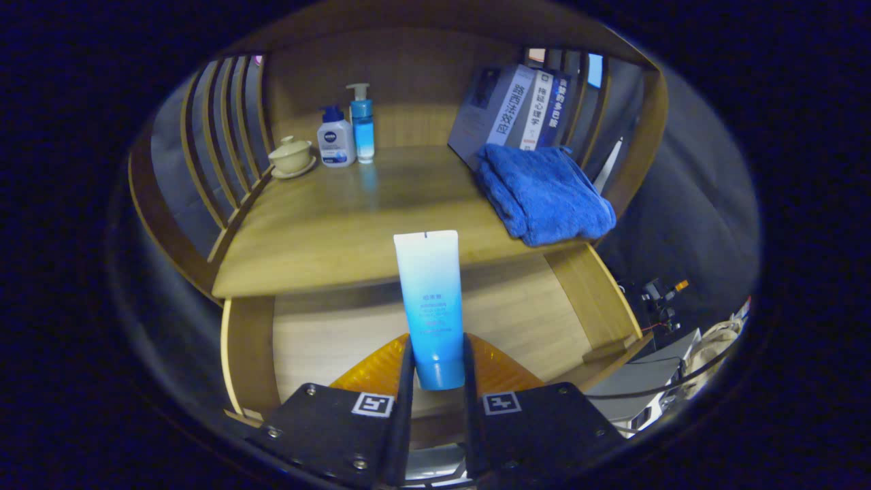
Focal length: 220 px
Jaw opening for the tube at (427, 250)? 0.033 metres
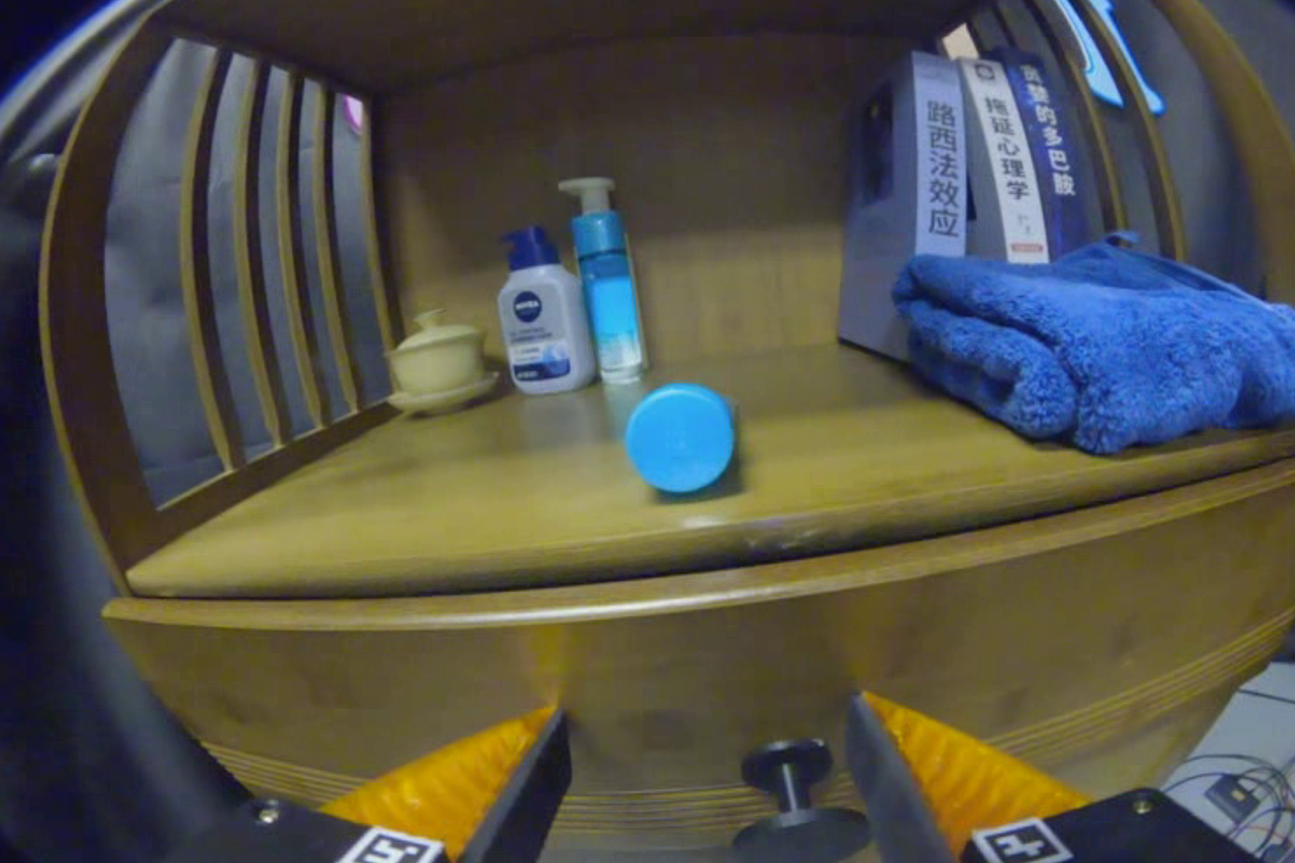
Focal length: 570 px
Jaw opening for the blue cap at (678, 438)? 0.031 metres
